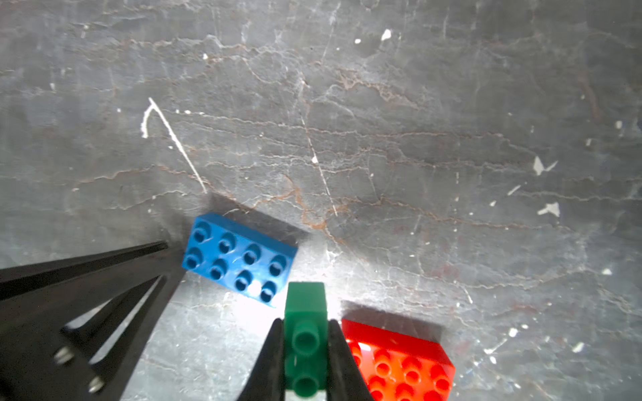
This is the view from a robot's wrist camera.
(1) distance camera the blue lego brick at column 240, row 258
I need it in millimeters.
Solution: approx. 131 millimeters
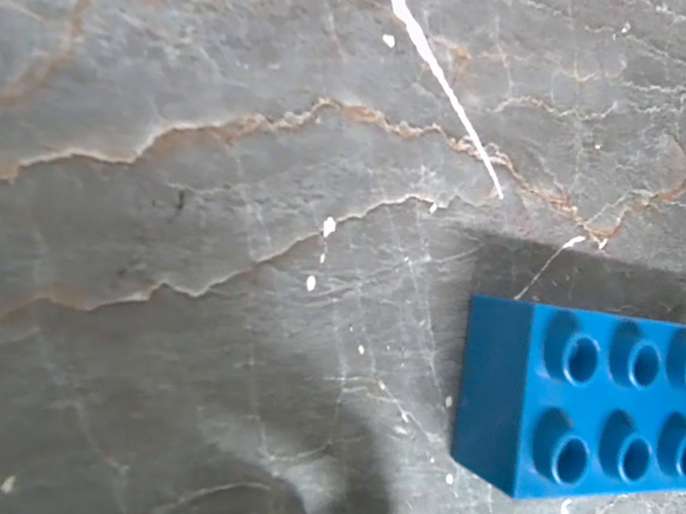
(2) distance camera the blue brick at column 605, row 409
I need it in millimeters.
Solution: approx. 99 millimeters
